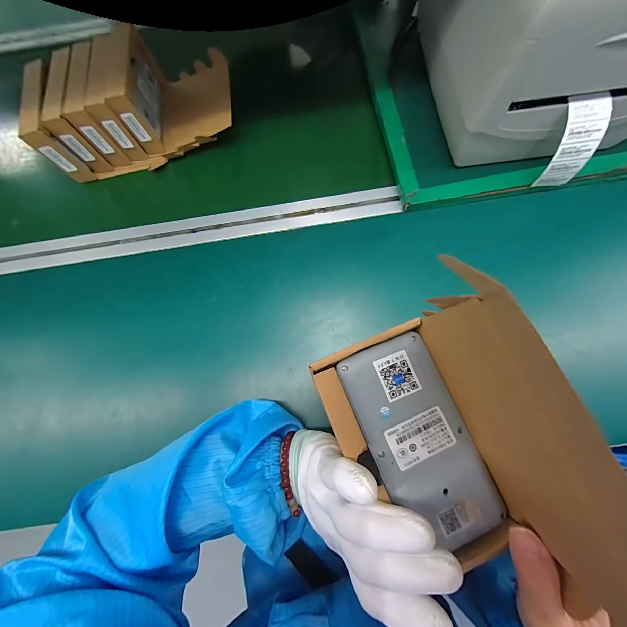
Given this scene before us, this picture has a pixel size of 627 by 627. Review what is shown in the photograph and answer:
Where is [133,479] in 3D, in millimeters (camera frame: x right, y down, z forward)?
(-148, 137, 227)

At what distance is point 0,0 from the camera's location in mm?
832

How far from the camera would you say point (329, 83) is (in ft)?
2.06

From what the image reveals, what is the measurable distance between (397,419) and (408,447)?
1.7cm

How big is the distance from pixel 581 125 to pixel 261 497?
0.45m

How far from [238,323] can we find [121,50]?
0.35 m

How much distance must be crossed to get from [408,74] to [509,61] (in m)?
0.20

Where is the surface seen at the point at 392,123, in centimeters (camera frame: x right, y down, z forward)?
(10.5, -25.2, 36.5)

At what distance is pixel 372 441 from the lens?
168 mm

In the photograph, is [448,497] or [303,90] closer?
[448,497]

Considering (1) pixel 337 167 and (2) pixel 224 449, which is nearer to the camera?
(2) pixel 224 449

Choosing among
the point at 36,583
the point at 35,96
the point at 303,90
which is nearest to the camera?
the point at 36,583

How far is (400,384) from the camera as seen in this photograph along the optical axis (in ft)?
0.57

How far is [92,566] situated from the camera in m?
0.19

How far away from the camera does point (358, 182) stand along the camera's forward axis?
76.4 cm

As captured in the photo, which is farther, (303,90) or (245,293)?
(303,90)

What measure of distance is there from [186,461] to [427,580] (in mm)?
194

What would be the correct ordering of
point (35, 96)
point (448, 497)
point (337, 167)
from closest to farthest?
point (448, 497) < point (35, 96) < point (337, 167)

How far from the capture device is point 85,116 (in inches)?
12.56

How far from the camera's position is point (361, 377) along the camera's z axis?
0.17 m

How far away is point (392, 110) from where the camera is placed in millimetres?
371

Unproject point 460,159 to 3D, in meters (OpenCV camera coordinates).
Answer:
(0.176, -0.185, 0.330)

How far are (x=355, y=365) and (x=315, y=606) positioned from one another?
19.7cm
